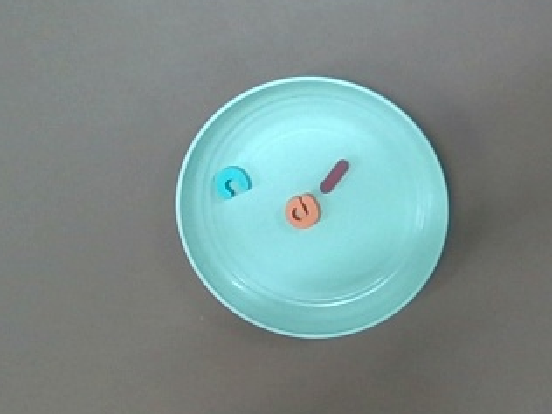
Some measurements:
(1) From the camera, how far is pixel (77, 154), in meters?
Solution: 0.533m.
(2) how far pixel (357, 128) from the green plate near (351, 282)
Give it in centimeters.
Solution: 12.0cm.
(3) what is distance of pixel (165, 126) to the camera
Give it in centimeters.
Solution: 52.0cm.
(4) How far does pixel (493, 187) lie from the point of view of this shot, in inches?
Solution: 19.7in.
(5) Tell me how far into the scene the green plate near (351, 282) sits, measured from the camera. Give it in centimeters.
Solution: 52.5cm.
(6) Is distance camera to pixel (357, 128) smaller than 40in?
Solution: Yes.
